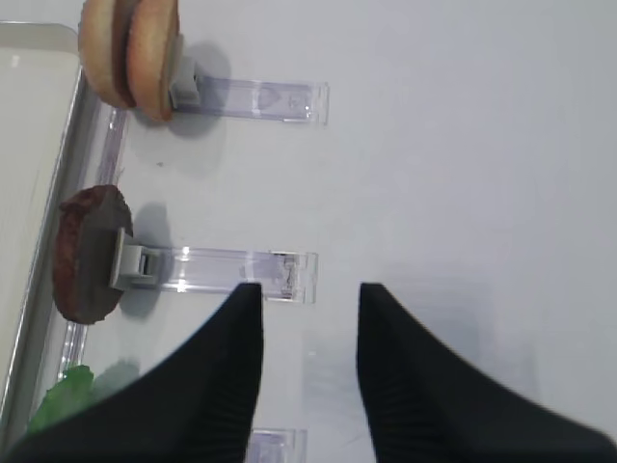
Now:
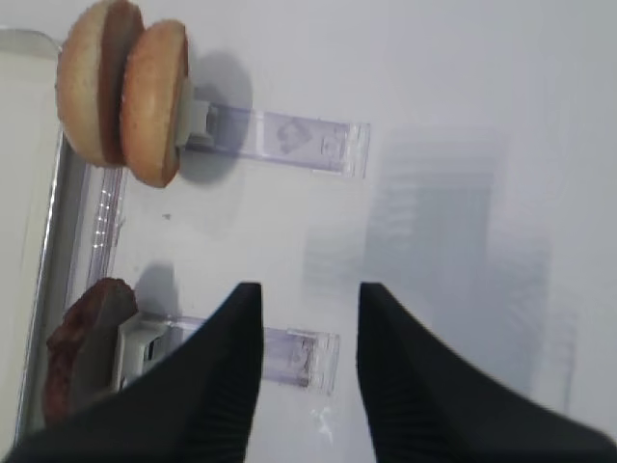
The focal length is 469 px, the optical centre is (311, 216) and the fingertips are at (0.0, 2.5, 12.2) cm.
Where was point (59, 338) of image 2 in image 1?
[70, 201]
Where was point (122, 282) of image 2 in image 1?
[122, 196]
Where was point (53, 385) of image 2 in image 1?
[64, 235]
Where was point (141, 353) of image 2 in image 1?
[137, 259]
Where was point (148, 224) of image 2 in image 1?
[144, 171]
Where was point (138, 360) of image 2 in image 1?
[134, 263]
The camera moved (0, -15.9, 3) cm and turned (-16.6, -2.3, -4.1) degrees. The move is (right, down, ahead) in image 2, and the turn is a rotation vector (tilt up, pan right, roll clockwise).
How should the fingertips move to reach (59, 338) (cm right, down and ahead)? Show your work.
Same point in image 1: (70, 201)
Lens distortion: small
With the camera's turn undone = (70, 201) rotated by (16.6, 2.3, 4.1) degrees = (87, 44)
Parallax in y = 44 − 338 = -294 px
Pixels from centre = 44 − 216 = -172 px
Depth = (focal length × move down − pixels from centre × move ahead) ÷ parallax = (469 × (-15.9) − (-172) × 3) ÷ (-294) = (-7457.1 − (-516)) ÷ (-294) = -6941.1 ÷ (-294) = 23.6 cm
Right of the camera ≈ -12.5 cm
Down from the camera ≈ 6.1 cm
Offset = (right, down, depth) − fingertips = (-12.5, 6.1, 23.6) − (0.0, 2.5, 12.2) = (-12.5, 3.6, 11.4) cm
Would the fingertips close on that exact spot? no
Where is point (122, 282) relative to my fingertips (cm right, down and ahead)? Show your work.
Same point in image 1: (122, 196)
Lens distortion: small
With the camera's turn undone = (122, 196) rotated by (16.6, 2.3, 4.1) degrees = (140, 42)
Parallax in y = 42 − 282 = -240 px
Pixels from centre = 42 − 216 = -174 px
Depth = (focal length × move down − pixels from centre × move ahead) ÷ parallax = (469 × (-15.9) − (-174) × 3) ÷ (-240) = (-7457.1 − (-522)) ÷ (-240) = -6935.1 ÷ (-240) = 28.9 cm
Right of the camera ≈ -11.5 cm
Down from the camera ≈ 4.0 cm
Offset = (right, down, depth) − fingertips = (-11.5, 4.0, 28.9) − (0.0, 2.5, 12.2) = (-11.5, 1.5, 16.7) cm
Would the fingertips close on that exact spot? no
